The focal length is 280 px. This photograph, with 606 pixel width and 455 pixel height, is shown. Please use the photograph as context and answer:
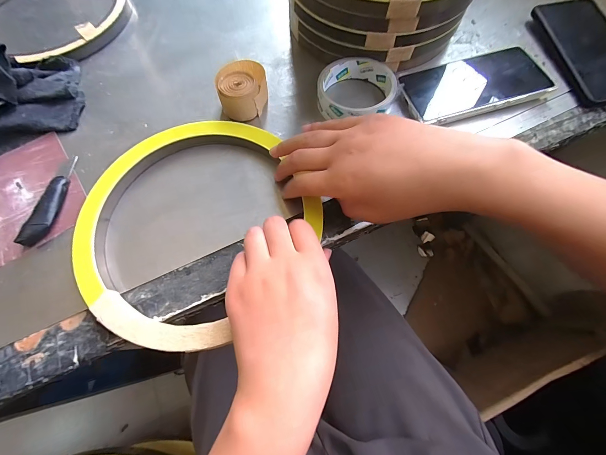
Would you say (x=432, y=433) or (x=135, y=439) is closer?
(x=432, y=433)

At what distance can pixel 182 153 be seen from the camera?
0.994ft

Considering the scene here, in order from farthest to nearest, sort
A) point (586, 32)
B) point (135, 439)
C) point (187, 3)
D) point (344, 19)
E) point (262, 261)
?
point (135, 439) > point (187, 3) > point (586, 32) > point (344, 19) > point (262, 261)

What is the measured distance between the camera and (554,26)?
1.174 ft

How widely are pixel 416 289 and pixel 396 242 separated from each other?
0.181m

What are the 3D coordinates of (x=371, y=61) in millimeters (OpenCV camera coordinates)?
(80, -194, 324)

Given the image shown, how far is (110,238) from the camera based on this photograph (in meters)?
0.272

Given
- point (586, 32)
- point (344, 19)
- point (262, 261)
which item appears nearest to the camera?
point (262, 261)

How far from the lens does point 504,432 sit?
62.9cm

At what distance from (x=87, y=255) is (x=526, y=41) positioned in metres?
0.570

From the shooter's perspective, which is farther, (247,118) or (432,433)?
(432,433)

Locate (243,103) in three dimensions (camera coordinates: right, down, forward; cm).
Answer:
(-6.6, -13.7, 30.5)

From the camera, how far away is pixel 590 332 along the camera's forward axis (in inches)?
27.76

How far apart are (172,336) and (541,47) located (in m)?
0.538

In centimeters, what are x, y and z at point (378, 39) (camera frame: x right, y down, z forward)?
(8.3, -20.7, 30.6)

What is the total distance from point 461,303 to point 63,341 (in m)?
1.073

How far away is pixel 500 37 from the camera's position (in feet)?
1.210

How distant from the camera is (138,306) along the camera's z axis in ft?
0.803

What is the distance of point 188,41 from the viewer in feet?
1.250

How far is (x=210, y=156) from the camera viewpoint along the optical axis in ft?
0.993

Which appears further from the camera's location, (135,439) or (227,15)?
(135,439)

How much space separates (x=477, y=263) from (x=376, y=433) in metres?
0.863

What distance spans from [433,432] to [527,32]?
0.539 metres
